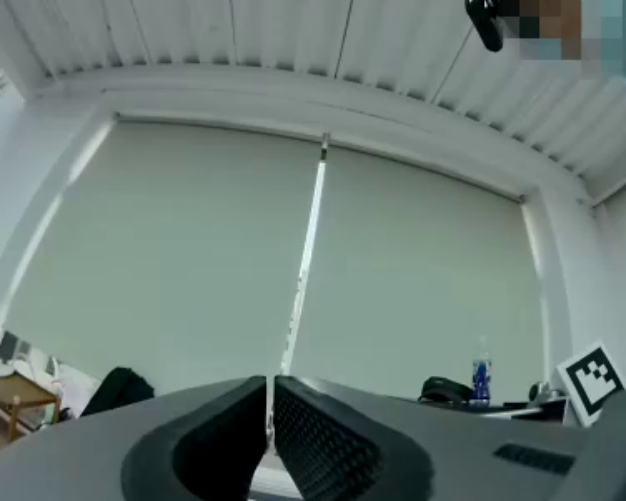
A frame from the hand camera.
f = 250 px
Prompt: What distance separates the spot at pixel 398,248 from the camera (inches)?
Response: 58.2 inches

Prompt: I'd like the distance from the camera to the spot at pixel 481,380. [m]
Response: 0.733 meters

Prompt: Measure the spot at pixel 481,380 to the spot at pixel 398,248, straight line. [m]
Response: 0.869 meters

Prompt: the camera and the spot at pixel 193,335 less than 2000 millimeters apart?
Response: yes

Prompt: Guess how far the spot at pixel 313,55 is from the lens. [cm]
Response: 146.9 centimeters

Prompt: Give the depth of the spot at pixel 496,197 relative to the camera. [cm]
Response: 186.1 centimeters

